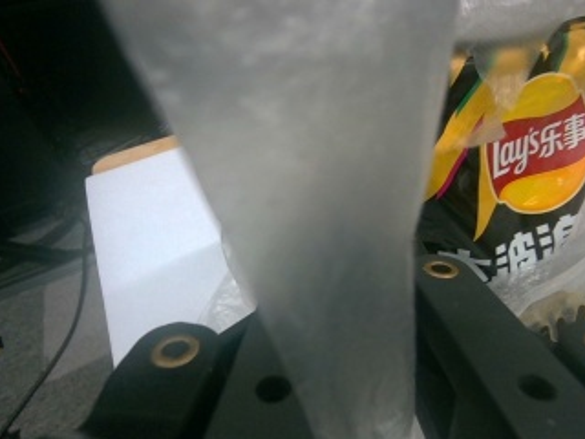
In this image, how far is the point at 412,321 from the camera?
7.3 centimetres

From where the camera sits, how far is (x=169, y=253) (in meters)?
0.339

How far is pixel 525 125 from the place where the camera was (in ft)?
0.475

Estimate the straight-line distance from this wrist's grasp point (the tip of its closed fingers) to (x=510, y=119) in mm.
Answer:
79

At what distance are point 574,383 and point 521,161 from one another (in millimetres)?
127

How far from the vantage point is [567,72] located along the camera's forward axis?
14.4 cm

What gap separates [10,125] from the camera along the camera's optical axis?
1277mm

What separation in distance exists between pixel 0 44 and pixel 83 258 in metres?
0.972

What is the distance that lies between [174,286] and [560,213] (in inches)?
10.22

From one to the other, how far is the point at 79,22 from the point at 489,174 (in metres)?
1.862

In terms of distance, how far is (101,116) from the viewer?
1839 millimetres

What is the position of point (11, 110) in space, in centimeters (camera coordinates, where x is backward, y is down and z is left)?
(-127.4, -33.3, 85.6)

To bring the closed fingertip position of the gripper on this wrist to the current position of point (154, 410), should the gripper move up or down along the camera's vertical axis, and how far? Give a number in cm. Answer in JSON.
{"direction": "down", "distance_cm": 2.2}

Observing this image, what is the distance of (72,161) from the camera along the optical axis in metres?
1.611

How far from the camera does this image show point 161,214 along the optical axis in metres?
0.379

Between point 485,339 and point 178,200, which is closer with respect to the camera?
point 485,339

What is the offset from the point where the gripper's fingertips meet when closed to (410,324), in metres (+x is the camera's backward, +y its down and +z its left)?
(0.037, 0.018, -0.004)

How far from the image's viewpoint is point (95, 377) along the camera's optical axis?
3.297 feet

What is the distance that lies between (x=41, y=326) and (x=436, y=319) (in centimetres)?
133.8

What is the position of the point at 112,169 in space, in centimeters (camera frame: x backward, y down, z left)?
(-45.3, -5.5, 19.8)

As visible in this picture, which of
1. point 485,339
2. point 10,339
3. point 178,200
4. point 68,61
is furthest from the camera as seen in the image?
point 68,61

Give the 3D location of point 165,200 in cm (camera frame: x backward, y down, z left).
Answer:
(-39.7, -1.9, 12.3)

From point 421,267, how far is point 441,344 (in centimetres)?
1.9

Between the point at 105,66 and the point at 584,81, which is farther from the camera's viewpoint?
the point at 105,66

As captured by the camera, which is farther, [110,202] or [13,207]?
[13,207]

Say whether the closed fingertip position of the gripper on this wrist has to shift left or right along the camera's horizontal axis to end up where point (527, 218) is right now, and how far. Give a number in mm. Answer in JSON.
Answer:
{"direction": "right", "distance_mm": 80}

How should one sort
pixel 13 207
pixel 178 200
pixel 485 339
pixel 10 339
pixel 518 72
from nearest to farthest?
1. pixel 485 339
2. pixel 518 72
3. pixel 178 200
4. pixel 10 339
5. pixel 13 207
